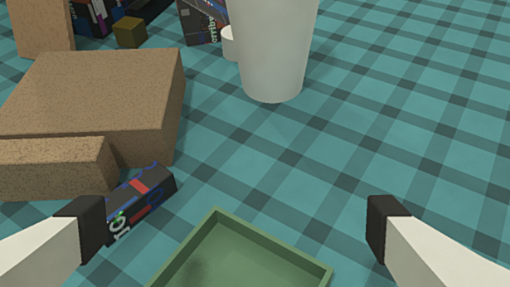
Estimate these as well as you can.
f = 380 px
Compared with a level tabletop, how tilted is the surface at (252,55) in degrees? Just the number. 84
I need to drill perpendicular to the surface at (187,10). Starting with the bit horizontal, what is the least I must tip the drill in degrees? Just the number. 0
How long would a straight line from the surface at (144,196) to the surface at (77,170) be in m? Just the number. 0.046
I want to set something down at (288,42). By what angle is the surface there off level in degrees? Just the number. 84
